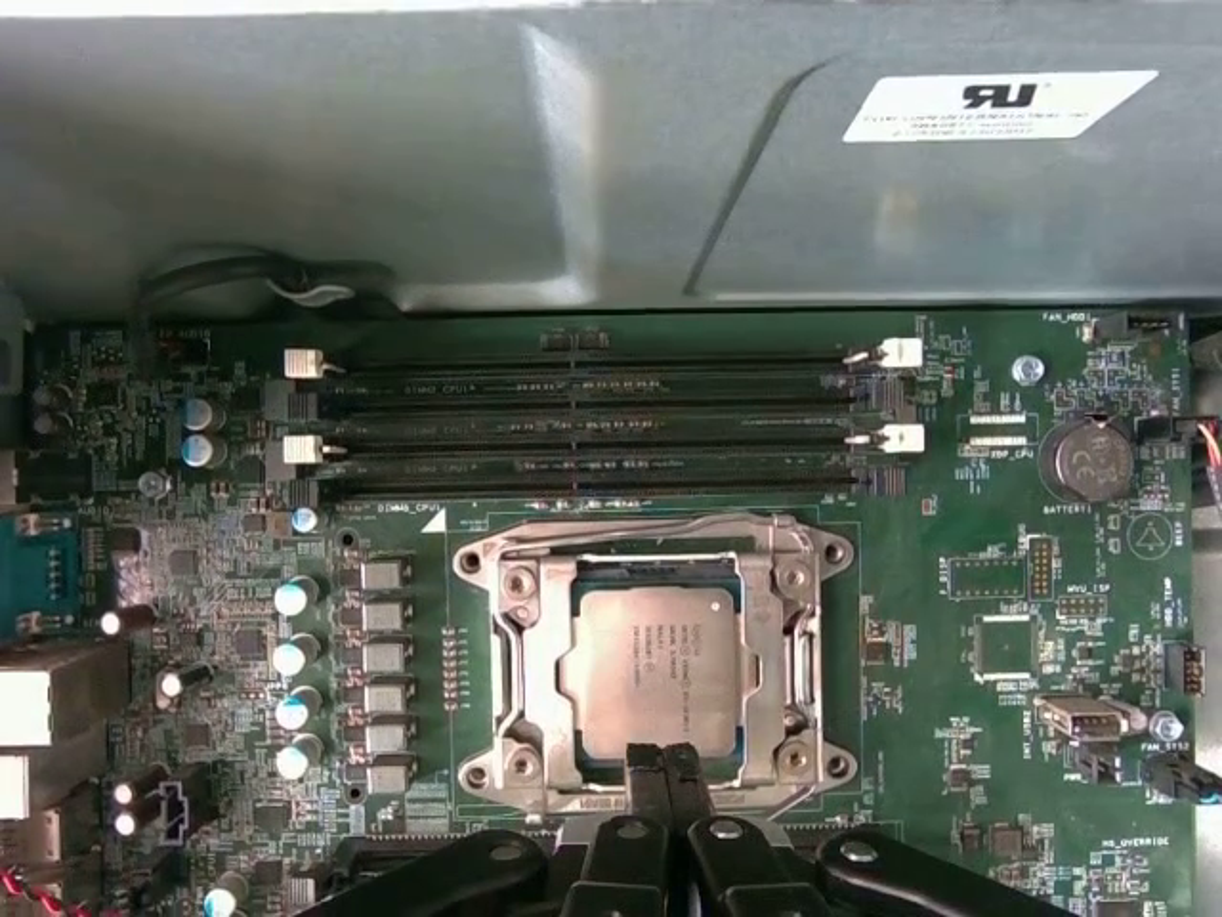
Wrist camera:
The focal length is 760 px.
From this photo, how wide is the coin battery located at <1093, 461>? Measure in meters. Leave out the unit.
0.023
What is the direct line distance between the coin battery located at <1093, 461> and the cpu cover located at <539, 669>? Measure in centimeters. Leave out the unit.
15.0
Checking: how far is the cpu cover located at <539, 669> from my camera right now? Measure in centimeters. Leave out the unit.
18.9
